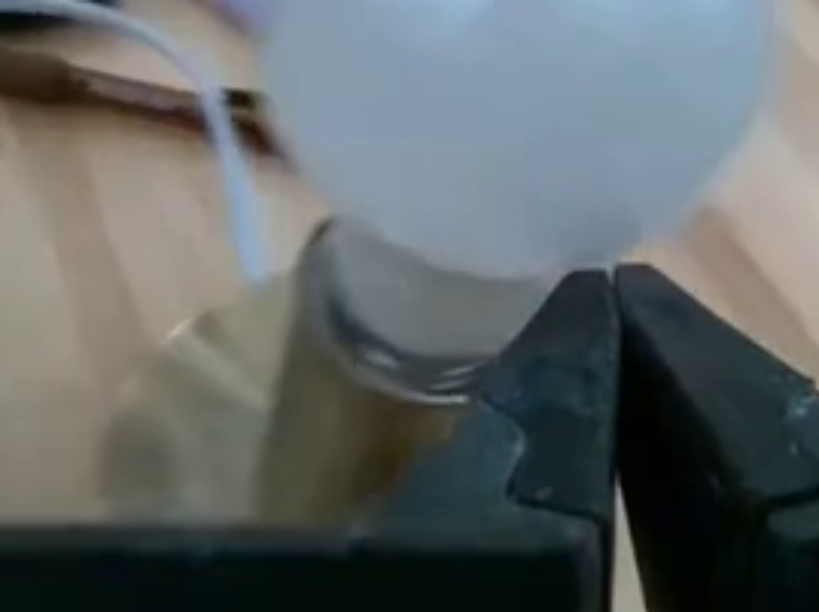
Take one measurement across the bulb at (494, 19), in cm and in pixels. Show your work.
Physical size ≈ 5.9 cm
Opposite edges: (263, 19), (771, 19)
Size in pixels = 771 - 263 = 508 px
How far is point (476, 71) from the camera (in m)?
0.105
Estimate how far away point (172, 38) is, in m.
0.271
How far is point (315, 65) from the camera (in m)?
0.109
